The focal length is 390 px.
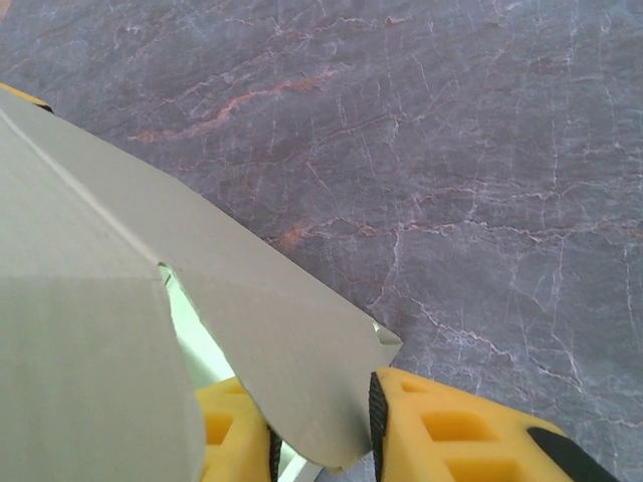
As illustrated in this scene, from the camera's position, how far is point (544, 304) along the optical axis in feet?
0.525

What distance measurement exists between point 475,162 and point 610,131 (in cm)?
5.5

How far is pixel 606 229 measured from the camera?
0.158 m

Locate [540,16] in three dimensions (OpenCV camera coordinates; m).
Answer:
(0.106, -0.110, 0.193)

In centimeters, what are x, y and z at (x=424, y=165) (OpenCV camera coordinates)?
(5.0, -3.7, 19.9)

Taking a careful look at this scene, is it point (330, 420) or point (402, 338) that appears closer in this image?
point (330, 420)

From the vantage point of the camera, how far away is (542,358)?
15.5 centimetres

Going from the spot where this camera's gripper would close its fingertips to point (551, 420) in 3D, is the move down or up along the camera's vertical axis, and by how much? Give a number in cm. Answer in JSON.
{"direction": "down", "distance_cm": 3.5}

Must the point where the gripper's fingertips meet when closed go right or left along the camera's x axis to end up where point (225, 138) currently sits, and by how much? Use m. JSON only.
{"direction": "left", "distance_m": 0.068}

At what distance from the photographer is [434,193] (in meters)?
0.193

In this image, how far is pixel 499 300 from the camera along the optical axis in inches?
6.60

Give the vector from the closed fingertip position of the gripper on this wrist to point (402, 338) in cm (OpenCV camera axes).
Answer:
(3.5, 1.2, 8.8)

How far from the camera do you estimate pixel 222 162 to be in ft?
0.857

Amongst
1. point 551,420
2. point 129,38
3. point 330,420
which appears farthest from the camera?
point 129,38

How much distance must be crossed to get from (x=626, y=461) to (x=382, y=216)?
0.134 m

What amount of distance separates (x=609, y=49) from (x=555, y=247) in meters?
0.094

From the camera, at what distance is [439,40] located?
0.702 ft

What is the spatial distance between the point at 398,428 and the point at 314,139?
0.192 metres

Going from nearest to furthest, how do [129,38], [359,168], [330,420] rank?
[330,420], [359,168], [129,38]

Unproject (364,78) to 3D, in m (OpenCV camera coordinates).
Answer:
(0.023, -0.093, 0.229)

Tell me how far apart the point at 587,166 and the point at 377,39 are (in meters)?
0.136

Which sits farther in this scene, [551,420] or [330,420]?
[551,420]

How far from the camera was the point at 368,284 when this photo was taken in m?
0.195

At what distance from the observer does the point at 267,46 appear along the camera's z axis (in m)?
0.272

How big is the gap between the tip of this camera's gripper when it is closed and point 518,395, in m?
0.103
